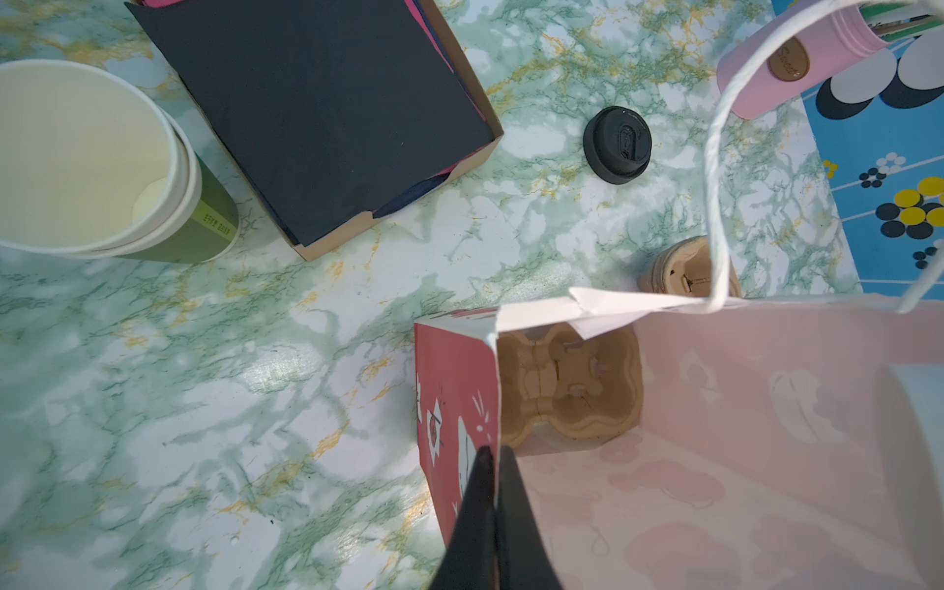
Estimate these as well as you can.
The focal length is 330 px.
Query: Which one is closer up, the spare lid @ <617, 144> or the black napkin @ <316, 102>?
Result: Should be the black napkin.
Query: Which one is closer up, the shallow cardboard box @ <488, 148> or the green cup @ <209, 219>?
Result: Should be the green cup.
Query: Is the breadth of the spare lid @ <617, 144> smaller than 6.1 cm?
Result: nope
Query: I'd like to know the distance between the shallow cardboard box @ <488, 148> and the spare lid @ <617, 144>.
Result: About 0.175 m, straight-line.
